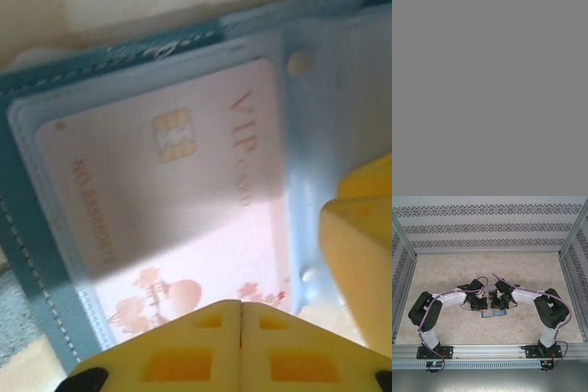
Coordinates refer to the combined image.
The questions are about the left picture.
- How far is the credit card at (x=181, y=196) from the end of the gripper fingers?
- About 3.2 centimetres
